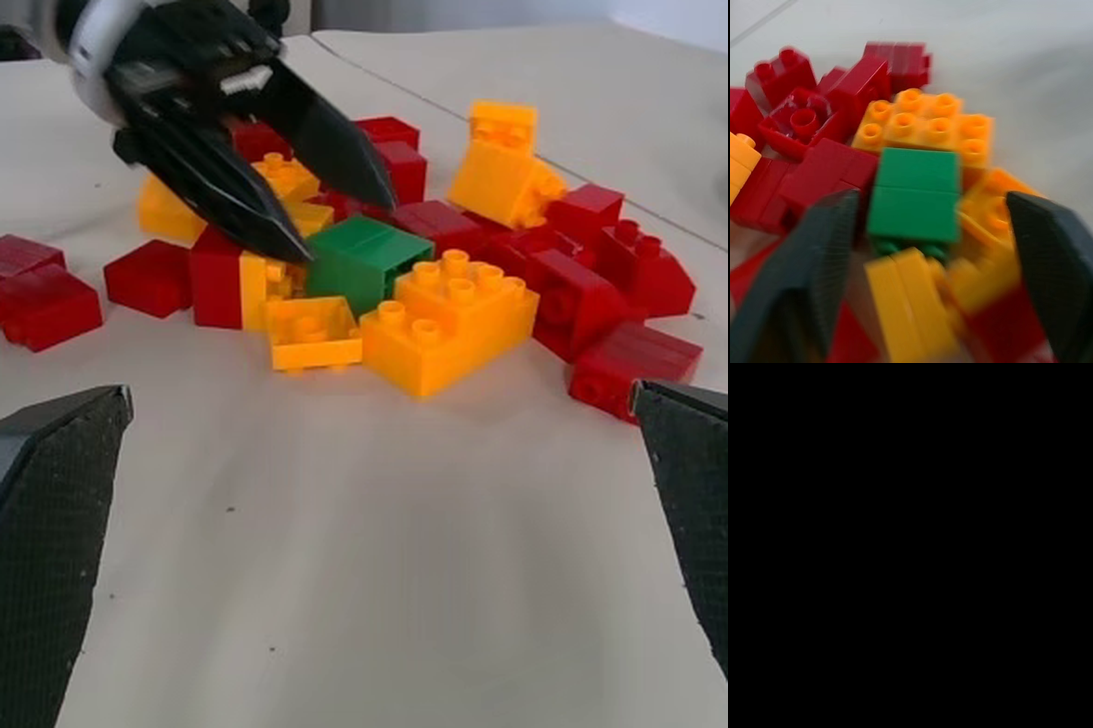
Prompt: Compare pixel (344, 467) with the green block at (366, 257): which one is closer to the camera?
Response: Pixel (344, 467)

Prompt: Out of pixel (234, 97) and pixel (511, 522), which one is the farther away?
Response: Pixel (234, 97)

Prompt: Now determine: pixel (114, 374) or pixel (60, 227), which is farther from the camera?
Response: Pixel (60, 227)

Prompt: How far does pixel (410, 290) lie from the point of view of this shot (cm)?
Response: 25.1 centimetres

